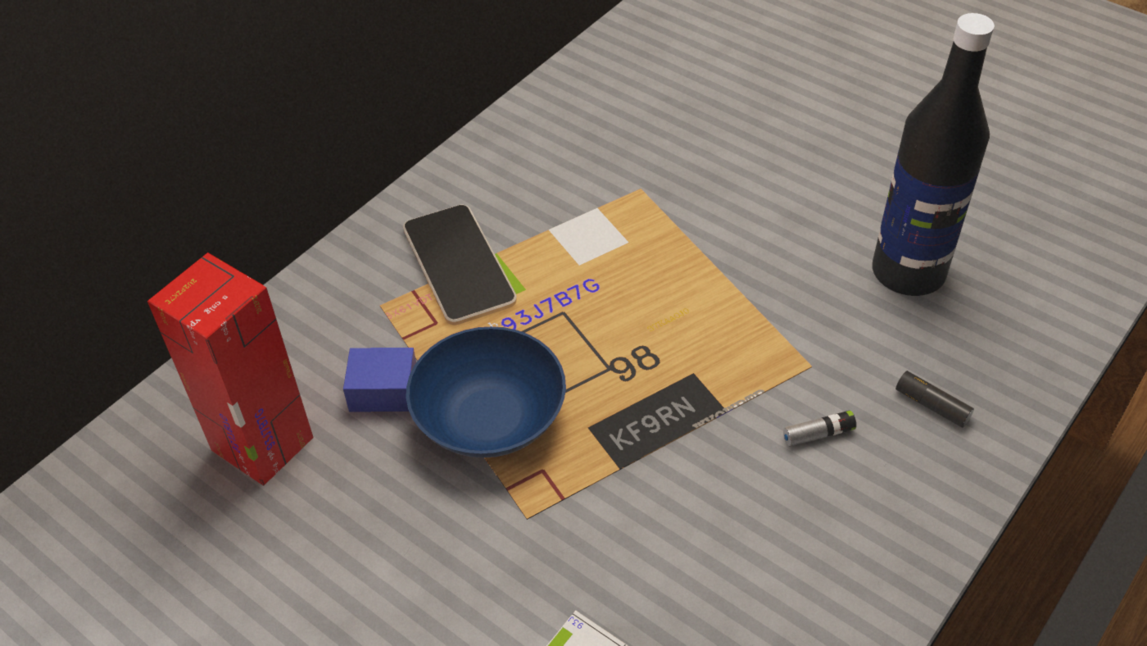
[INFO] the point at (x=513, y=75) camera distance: 73.4 inches
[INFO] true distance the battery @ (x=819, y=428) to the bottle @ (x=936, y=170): 10.1 inches
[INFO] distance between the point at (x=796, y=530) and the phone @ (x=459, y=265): 17.4 inches
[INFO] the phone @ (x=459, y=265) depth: 49.8 inches
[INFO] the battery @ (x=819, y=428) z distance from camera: 43.8 inches
